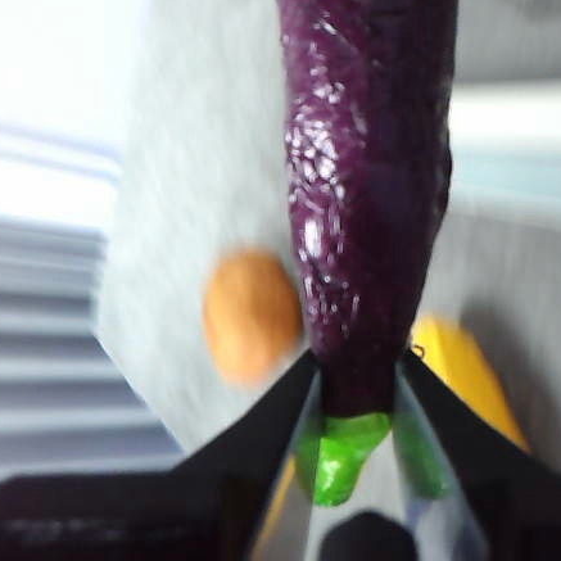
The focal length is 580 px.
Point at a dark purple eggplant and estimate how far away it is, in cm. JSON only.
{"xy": [366, 9], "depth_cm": 9.1}
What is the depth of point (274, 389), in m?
0.107
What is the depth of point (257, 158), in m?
0.484
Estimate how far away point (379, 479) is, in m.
0.317
